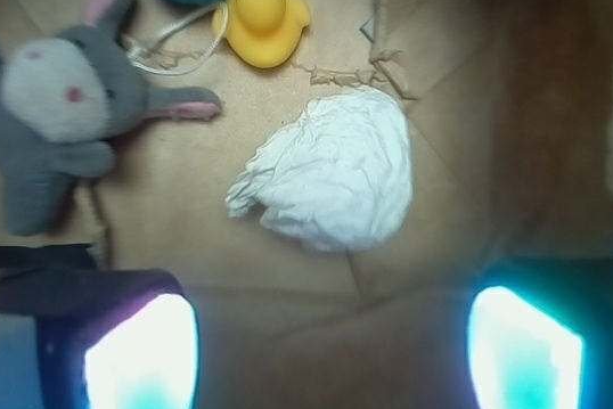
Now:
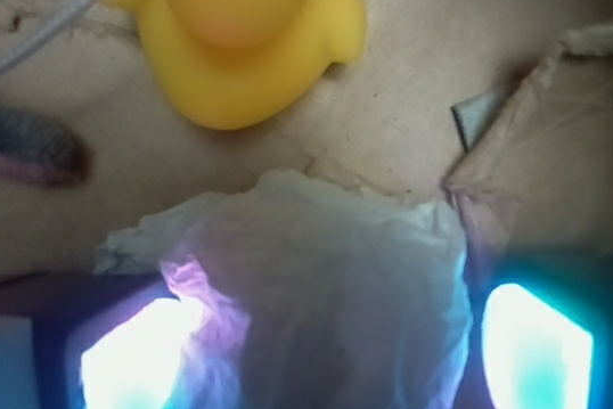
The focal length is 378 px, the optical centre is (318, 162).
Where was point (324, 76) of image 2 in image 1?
[302, 35]
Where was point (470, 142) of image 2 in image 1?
[372, 39]
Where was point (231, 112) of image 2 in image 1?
[275, 57]
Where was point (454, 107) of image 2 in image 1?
[360, 28]
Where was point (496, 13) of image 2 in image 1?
out of view
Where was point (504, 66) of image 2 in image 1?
[374, 3]
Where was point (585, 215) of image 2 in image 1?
[441, 50]
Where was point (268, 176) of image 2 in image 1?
[296, 85]
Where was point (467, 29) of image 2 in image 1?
out of view
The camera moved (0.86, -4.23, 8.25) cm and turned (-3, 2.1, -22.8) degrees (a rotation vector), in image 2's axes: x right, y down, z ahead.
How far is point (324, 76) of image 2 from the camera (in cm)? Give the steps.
Match in image 1: (302, 35)
Lens distortion: small
With the camera's turn undone = (302, 35) rotated by (3, -2.1, 22.8) degrees = (343, 14)
Parallax in y = 14 - 76 = -62 px
Pixels from centre = 14 - 162 = -148 px
Depth = (focal length * move down - pixels from centre * move ahead) / parallax = (378 * (-4.23) - (-148) * 8.25) / (-62) = (-1598.94 - (-1221)) / (-62) = -377.94 / (-62) = 6.1 cm
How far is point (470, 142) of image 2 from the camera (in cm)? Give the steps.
Match in image 1: (372, 39)
Lens distortion: small
With the camera's turn undone = (372, 39) rotated by (3, -2.1, 22.8) degrees = (407, 47)
Parallax in y = 47 - 142 = -95 px
Pixels from centre = 47 - 162 = -115 px
Depth = (focal length * move down - pixels from centre * move ahead) / parallax = (378 * (-4.23) - (-115) * 8.25) / (-95) = (-1598.94 - (-948.75)) / (-95) = -650.19 / (-95) = 6.8 cm
